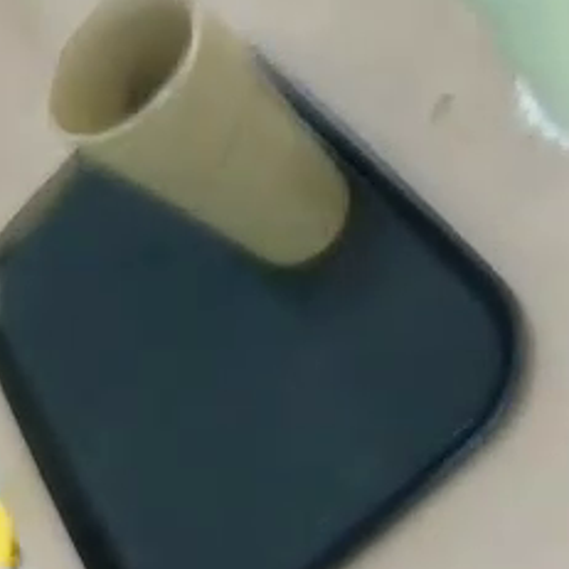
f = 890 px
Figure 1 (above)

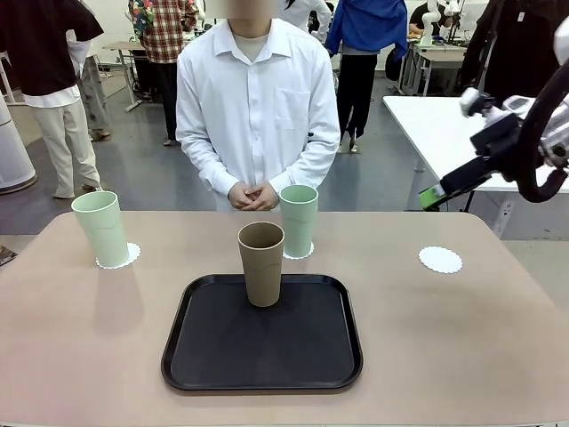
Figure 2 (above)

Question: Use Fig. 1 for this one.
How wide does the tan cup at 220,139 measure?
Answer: 2.9 inches

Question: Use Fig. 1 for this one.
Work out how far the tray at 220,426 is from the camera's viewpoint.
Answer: 18.4 inches

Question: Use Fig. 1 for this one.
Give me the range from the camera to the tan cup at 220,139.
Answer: 14.4 inches

